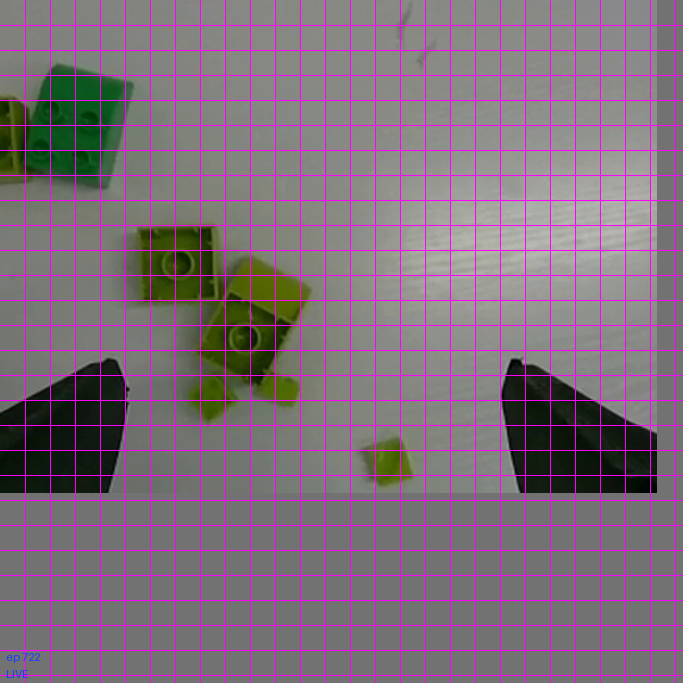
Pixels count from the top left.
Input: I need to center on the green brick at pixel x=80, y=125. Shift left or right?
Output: left
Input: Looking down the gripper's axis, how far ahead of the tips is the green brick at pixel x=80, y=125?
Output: 15.7 cm
